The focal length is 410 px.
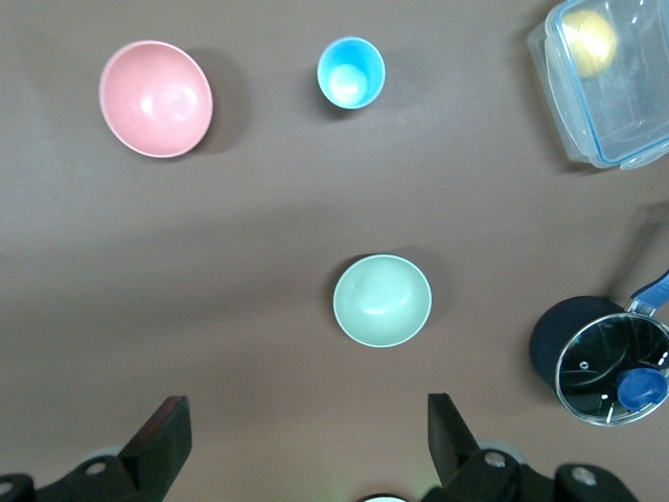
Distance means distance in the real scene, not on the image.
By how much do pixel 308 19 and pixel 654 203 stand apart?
54.8cm

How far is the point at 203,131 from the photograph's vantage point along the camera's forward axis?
0.527 m

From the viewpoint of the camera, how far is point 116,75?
1.643 feet

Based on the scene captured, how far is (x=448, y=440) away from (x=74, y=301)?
0.643m

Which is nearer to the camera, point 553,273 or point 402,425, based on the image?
point 553,273

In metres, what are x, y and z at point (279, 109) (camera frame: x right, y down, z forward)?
(-0.077, -0.191, 0.539)

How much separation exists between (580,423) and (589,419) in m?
0.116

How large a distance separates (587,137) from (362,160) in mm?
284

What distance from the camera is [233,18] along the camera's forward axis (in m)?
0.511

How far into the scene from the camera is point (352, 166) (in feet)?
1.834

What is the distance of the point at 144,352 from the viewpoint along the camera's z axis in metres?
0.622

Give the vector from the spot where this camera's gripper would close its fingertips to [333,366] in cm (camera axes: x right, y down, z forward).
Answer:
(0.6, 11.8, 46.9)

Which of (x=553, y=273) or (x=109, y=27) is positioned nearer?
(x=109, y=27)

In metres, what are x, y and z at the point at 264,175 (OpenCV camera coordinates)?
(-0.100, -0.107, 0.560)

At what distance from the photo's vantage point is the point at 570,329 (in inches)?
21.76

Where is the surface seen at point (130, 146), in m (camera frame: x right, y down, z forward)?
(-0.264, -0.135, 0.513)

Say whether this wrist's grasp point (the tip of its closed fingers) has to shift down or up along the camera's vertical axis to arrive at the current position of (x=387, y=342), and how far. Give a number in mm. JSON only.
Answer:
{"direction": "down", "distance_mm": 72}

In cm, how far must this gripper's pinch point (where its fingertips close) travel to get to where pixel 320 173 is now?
43.2

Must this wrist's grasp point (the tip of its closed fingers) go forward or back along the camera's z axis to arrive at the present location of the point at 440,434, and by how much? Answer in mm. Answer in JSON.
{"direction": "back", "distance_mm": 34}

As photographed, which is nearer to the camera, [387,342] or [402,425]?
[387,342]

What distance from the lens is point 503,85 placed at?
535 mm

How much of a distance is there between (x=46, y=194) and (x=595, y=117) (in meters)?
0.748

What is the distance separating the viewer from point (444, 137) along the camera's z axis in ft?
1.807

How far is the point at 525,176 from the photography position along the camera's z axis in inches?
22.24

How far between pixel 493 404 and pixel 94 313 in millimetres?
642
